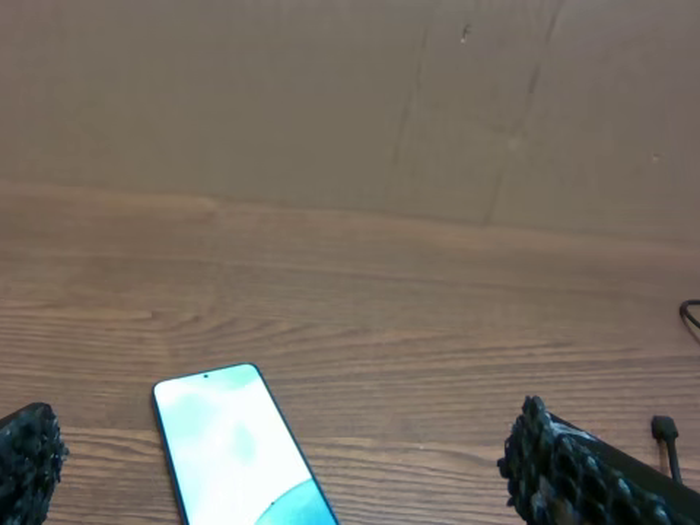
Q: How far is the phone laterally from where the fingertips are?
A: 3 cm left
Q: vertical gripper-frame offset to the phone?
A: 15 cm down
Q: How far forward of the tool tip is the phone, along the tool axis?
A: 11 cm
